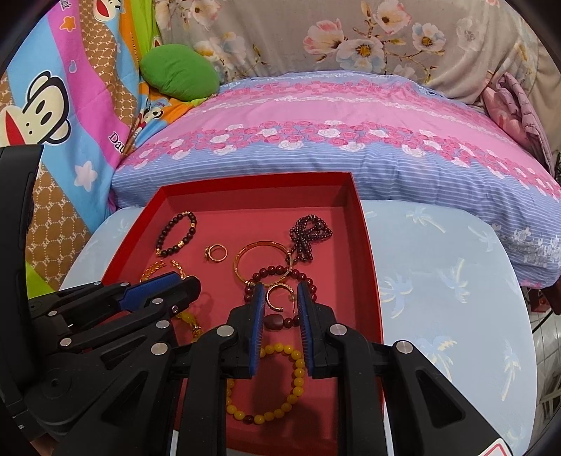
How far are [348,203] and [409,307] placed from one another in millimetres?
127

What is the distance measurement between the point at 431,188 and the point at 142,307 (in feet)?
1.121

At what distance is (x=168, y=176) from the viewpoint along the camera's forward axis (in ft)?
1.065

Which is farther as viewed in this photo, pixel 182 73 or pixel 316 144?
pixel 182 73

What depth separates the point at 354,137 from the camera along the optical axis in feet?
1.019

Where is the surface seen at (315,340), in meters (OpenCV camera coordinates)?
(0.013, 0.040, 0.076)

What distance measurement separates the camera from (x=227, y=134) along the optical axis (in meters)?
0.371

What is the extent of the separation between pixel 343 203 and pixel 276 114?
0.300 meters

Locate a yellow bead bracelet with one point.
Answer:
[266,382]

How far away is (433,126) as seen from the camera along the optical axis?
354 mm

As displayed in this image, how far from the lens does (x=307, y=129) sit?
347 millimetres

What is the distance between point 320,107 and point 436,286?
0.449 meters

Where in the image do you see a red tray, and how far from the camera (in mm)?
(366,245), 151 mm

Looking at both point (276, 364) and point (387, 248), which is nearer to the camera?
point (276, 364)

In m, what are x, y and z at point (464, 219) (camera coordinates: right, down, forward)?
(0.244, -0.023, 0.213)

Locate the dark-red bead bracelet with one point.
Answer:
(280, 270)

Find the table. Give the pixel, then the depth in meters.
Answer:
(448, 309), 0.146 meters

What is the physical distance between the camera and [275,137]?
335mm

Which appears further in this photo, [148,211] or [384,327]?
[148,211]

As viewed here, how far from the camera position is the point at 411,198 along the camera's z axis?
26.2 centimetres

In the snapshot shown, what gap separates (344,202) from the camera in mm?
244
